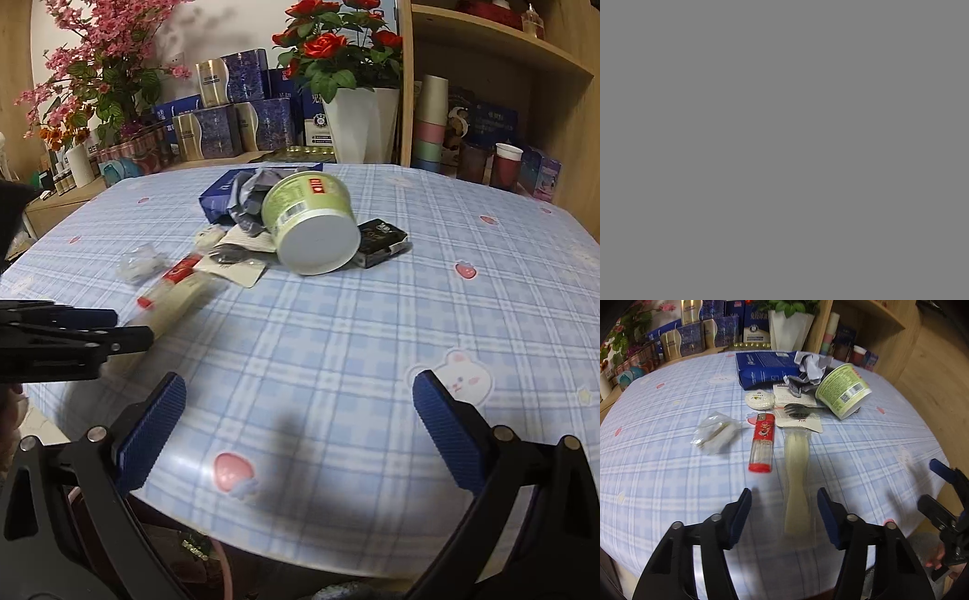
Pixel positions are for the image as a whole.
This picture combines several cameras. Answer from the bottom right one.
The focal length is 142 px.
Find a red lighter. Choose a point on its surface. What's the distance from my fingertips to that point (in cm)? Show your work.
Where the fingertips would meet: at (783, 490), depth ≈ 13.1 cm
Red lighter: at (761, 443), depth ≈ 15.7 cm
Ahead = object depth - fingertip depth = 15.7 - 13.1 = 2.6 cm
Right of the fingertips ≈ -2.4 cm
Down from the fingertips ≈ -4.6 cm
Distance = √(ahead² + right² + down²) = √(2.6² + (-2.4)² + (-4.6)²) = 5.8 cm
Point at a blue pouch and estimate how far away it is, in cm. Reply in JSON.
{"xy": [766, 367], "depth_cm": 20.7}
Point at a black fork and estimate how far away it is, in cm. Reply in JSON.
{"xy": [798, 412], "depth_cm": 18.9}
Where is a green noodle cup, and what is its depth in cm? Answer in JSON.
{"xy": [842, 390], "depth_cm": 16.5}
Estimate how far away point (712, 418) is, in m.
0.150
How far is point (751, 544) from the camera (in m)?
0.104
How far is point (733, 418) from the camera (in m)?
0.185
